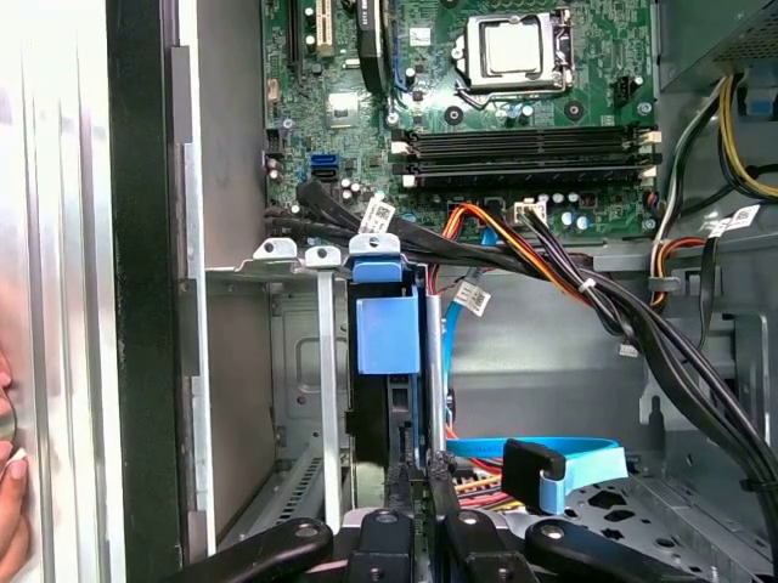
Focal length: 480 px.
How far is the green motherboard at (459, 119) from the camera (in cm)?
30.0
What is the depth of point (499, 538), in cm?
10.2
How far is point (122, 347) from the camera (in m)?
0.150
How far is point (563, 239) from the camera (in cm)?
30.1
